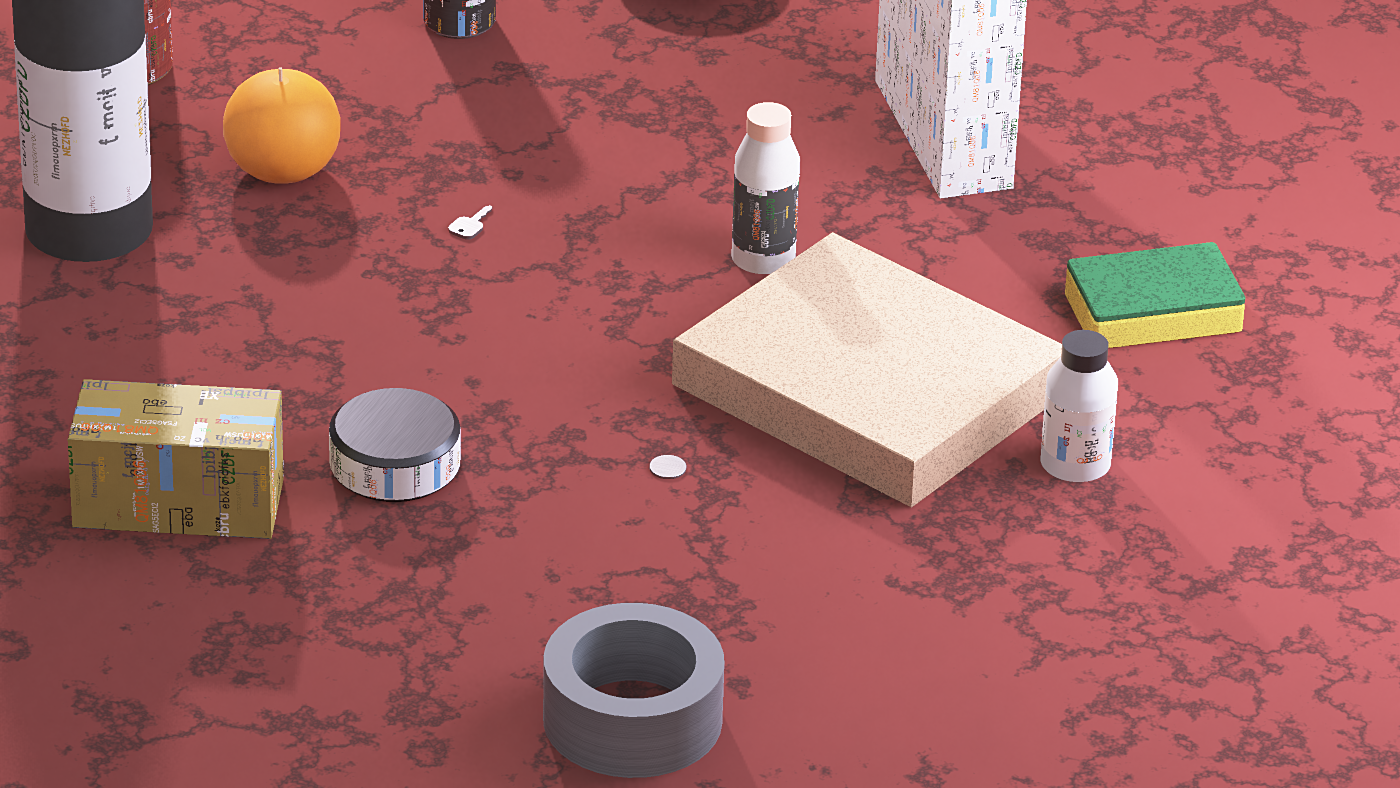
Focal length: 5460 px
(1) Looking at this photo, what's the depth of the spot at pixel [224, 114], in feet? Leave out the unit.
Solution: 12.5
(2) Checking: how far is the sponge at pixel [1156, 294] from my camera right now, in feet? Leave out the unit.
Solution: 12.1
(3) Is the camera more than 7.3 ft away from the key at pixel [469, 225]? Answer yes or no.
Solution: yes
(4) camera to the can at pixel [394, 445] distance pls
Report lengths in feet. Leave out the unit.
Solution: 11.5
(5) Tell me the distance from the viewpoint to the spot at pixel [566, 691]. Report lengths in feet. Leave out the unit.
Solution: 10.8
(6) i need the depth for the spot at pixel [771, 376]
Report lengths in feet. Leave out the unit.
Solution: 11.8
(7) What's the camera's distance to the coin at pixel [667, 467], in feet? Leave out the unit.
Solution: 11.7
